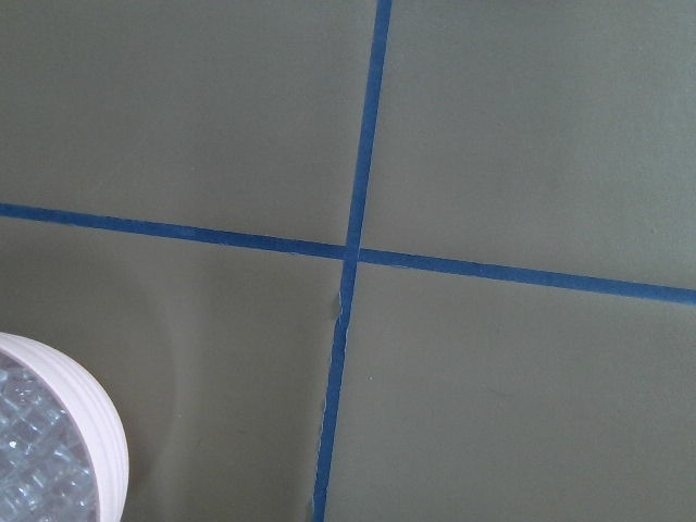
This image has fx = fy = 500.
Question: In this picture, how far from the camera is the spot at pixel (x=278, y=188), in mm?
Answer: 365 mm

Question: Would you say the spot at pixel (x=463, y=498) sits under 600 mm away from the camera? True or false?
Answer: true

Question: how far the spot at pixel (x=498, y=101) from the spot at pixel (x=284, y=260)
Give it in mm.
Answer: 189 mm

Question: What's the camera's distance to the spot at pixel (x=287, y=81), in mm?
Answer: 363 mm

